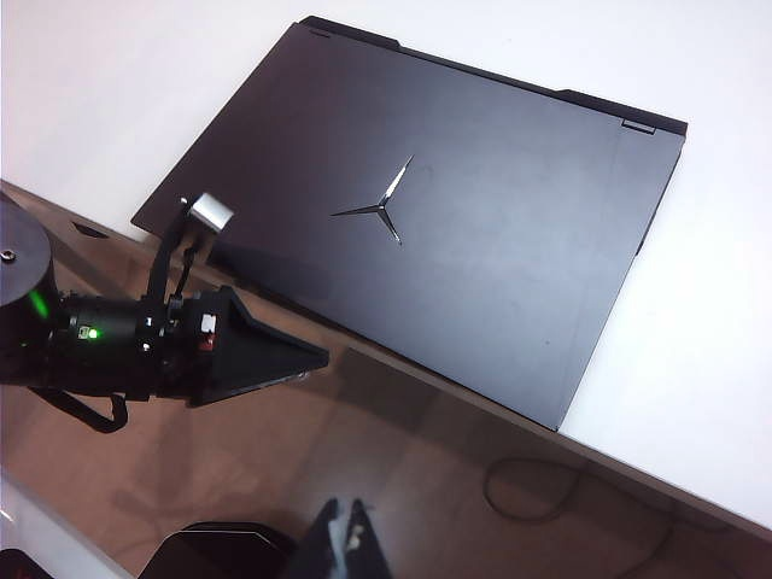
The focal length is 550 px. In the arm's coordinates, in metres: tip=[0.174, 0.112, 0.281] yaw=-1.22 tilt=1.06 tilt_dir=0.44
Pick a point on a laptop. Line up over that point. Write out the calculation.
Laptop: pixel (454, 211)
Where the gripper would land: (447, 566)
Offset right in the picture ~ 0.014 m
Offset up in the picture ~ 0.236 m
Picture right, in the arm's axes = (cos(yaw), sin(yaw)) = (cos(-1.22), sin(-1.22)) = (0.344, -0.939)
Picture up, in the arm's axes = (-sin(yaw), cos(yaw)) = (0.939, 0.344)
Move = offset right * picture right + offset up * picture up = 0.014 * (0.344, -0.939) + 0.236 * (0.939, 0.344) = (0.226, 0.068) m
Target = tip + move = (0.174, 0.112) + (0.226, 0.068) = (0.400, 0.180) m
Distance to move = sqrt(0.226**2 + 0.068**2) = 0.236 m
Lined up already (within 0.02 m)? 0.236 >= 0.02, so no
